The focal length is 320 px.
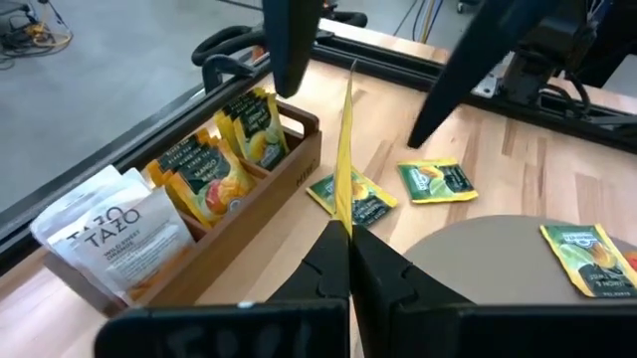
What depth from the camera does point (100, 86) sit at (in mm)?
1979

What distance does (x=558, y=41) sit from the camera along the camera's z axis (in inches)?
14.97

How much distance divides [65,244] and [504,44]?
0.812 feet

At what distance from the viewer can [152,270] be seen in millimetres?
235

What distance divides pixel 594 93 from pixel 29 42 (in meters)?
3.179

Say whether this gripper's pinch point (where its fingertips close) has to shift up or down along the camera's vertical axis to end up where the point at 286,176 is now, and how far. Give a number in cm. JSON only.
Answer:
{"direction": "up", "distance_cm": 2.4}

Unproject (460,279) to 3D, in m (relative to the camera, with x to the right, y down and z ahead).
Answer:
(0.123, 0.087, 0.284)

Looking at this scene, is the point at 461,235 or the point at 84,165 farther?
the point at 84,165

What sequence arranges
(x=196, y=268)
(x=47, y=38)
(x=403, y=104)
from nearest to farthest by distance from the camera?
(x=196, y=268)
(x=403, y=104)
(x=47, y=38)

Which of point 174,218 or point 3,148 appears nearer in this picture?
point 174,218

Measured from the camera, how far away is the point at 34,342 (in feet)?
0.757

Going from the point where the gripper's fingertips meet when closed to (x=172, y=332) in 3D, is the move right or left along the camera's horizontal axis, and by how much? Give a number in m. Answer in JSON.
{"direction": "left", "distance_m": 0.027}

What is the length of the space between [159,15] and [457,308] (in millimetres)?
3326

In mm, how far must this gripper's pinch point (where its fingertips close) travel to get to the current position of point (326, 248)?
25

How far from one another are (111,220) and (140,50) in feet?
8.500

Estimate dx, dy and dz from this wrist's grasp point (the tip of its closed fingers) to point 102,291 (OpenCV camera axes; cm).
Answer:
(-15.4, 5.3, 10.0)

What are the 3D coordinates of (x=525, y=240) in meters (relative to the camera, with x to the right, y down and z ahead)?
(0.203, 0.058, 0.318)

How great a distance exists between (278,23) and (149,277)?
0.692ft

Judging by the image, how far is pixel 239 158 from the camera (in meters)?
0.303

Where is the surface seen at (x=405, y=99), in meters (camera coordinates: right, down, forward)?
(0.126, -0.122, 0.481)

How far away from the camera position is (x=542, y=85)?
0.438 meters

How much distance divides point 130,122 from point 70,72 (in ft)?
2.503

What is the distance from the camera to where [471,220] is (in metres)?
0.331

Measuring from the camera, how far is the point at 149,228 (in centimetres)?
23.2

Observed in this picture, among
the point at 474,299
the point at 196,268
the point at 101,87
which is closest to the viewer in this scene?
the point at 196,268

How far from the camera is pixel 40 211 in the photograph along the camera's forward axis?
0.930 feet

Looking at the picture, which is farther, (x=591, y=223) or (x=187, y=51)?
(x=187, y=51)
